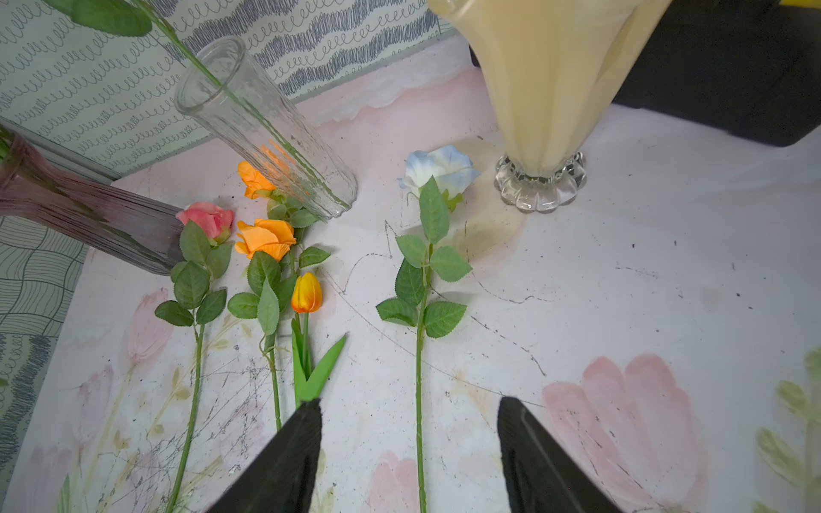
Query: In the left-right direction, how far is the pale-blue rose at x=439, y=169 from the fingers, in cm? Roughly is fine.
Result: It's 3 centimetres right.
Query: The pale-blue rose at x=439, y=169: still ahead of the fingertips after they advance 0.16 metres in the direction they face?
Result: Yes.
